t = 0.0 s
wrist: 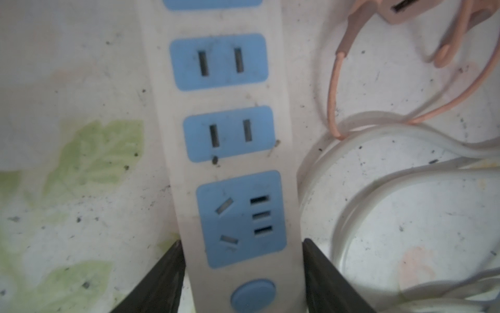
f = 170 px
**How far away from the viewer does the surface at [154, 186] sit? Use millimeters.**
91 millimetres

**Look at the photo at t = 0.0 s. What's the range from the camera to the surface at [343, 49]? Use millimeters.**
85 millimetres

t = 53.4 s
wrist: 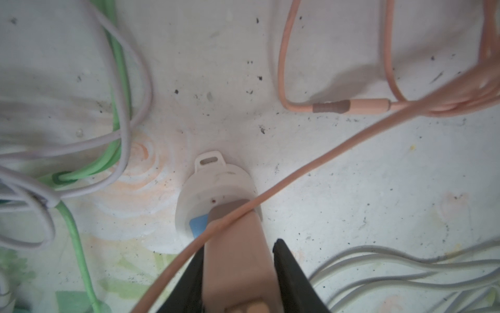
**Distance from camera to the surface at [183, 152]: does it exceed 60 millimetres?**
Yes

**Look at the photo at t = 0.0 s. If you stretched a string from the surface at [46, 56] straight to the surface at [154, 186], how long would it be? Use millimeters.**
70 millimetres

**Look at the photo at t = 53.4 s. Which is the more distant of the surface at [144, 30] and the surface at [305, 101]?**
The surface at [305, 101]

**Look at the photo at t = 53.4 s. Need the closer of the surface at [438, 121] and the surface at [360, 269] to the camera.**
The surface at [438, 121]

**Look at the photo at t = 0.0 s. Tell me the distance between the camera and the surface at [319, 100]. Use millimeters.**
101 millimetres

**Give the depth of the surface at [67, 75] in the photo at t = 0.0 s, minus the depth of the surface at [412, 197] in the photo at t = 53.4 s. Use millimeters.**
-79 millimetres

